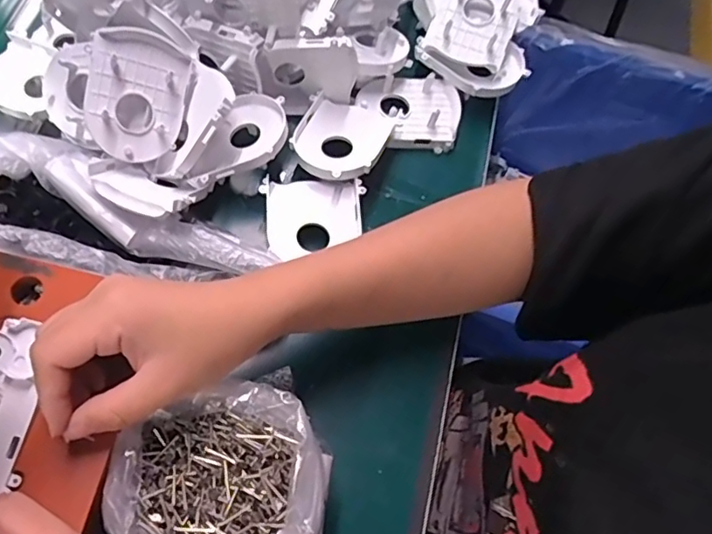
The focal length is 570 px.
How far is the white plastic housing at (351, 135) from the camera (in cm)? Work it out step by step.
Edge pixels: (300, 121), (378, 158)
Actual size ≈ 6.5 cm
Size in pixels = √((378 − 300)² + (158 − 121)²) = 86 px
Distance = focal length × actual size / size in pixels = 570 × 6.5 / 86 = 43.1 cm
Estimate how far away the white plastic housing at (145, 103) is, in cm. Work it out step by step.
Edge pixels: (136, 27), (136, 163)
Actual size ≈ 9.2 cm
Size in pixels = 163 − 27 = 136 px
Distance = focal length × actual size / size in pixels = 570 × 9.2 / 136 = 38.6 cm
